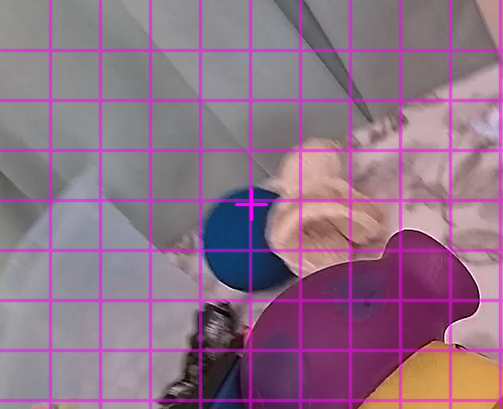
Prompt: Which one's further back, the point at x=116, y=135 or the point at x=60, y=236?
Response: The point at x=116, y=135.

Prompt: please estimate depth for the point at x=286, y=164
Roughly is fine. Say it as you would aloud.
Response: Thirty-two centimetres.

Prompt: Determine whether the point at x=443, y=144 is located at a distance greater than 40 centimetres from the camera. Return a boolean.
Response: False

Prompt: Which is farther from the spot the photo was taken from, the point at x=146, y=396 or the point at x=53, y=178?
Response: The point at x=53, y=178.

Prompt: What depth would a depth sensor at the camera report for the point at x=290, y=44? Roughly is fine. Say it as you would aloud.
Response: Thirty-four centimetres.

